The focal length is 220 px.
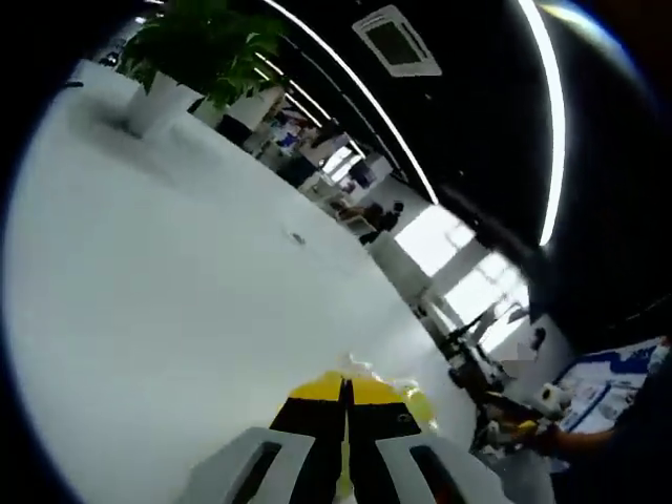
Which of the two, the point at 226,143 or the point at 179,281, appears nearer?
the point at 179,281

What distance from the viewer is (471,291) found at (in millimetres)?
4053

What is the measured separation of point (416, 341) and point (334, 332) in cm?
43.6

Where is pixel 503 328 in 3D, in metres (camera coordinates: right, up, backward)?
(2.896, -1.039, -3.284)

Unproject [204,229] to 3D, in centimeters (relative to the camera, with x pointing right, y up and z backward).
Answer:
(-19.0, 5.7, -24.7)

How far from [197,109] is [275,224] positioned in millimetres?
2861

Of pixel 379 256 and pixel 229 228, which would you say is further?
pixel 379 256

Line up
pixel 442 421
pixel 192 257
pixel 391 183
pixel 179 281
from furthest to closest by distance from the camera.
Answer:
pixel 391 183
pixel 442 421
pixel 192 257
pixel 179 281

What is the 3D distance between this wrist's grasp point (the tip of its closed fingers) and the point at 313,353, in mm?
150

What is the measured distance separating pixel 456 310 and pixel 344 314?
4354mm

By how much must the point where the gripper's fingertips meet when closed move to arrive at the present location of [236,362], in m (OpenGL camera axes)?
(-0.094, -0.029, -0.041)

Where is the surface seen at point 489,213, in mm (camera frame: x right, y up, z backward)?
(2774, 1135, -3574)

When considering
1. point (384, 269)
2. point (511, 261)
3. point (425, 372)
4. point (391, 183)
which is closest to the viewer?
point (425, 372)

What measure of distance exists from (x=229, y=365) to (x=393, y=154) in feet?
19.520

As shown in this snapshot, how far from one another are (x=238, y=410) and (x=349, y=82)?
16.906 ft

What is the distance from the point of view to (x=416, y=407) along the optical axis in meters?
0.277

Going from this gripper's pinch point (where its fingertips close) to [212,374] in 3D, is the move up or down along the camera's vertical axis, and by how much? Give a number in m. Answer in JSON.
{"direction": "down", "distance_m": 0.030}

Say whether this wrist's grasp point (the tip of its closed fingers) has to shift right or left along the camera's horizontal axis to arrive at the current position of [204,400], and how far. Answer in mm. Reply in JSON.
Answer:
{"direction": "left", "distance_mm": 100}

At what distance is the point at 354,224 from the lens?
120.78 inches

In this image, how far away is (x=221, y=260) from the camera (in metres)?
0.240

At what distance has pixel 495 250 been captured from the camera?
13.241 feet

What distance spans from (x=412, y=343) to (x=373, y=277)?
12.22 inches

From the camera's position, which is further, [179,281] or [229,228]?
[229,228]

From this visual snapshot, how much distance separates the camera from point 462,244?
14.812ft

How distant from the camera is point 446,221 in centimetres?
491.1

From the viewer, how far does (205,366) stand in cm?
13.7

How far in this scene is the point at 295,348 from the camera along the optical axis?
0.795 ft
